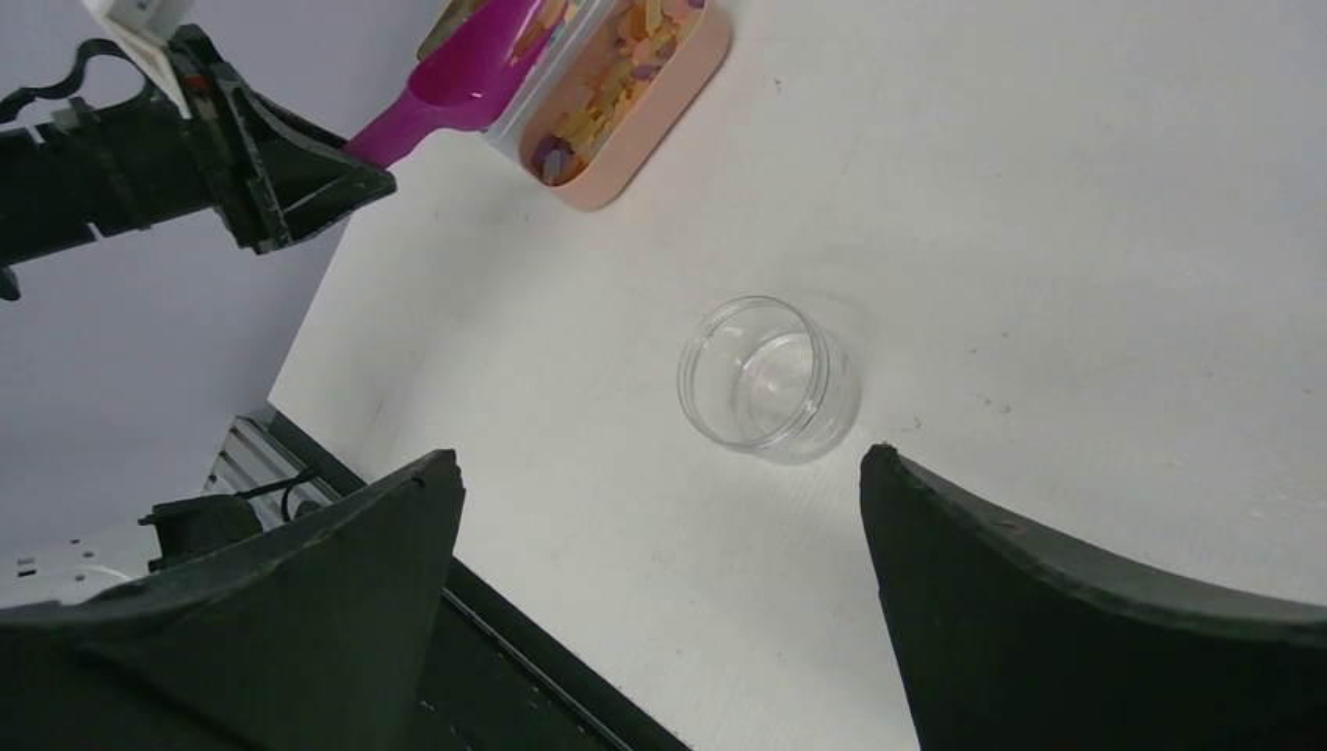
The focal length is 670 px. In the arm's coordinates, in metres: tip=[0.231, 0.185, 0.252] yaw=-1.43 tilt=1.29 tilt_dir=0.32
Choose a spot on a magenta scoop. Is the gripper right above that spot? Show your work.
Magenta scoop: at (462, 85)
Going straight down, the gripper lands at: (904, 544)
Gap right in the picture ≈ -0.213 m
Gap up in the picture ≈ 0.297 m
Picture right, in the arm's axes = (cos(yaw), sin(yaw)) = (cos(-1.43), sin(-1.43)) = (0.140, -0.990)
Picture up, in the arm's axes = (-sin(yaw), cos(yaw)) = (0.990, 0.140)
Move = gap right × picture right + gap up × picture up = -0.213 × (0.140, -0.990) + 0.297 × (0.990, 0.140) = (0.264, 0.252) m
Goal = tip + move = (0.231, 0.185) + (0.264, 0.252) = (0.495, 0.437) m
Length of the move = √(0.264² + 0.252²) = 0.365 m
Lined up (within 0.02 m)? 0.365 ≥ 0.02, so no
